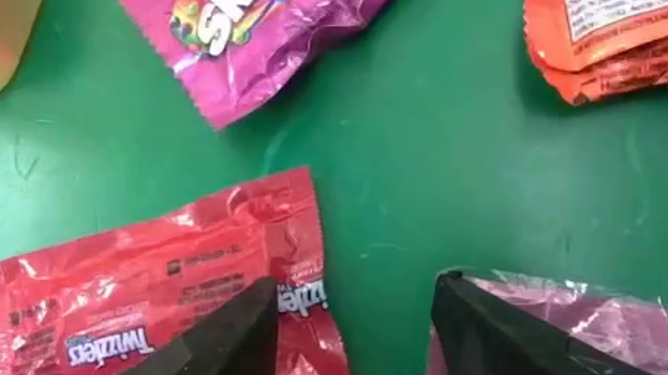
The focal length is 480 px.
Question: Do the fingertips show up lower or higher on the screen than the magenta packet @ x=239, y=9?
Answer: lower

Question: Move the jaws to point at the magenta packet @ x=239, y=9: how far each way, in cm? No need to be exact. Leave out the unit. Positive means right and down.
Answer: -3, -6

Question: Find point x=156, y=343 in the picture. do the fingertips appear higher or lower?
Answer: higher

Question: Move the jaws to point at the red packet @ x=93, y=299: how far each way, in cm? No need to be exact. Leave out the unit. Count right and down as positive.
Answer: -7, 1

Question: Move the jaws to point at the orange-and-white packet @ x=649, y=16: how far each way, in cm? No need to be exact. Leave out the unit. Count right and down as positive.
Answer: 6, -6

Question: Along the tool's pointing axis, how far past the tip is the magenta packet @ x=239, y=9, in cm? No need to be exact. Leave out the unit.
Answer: 4

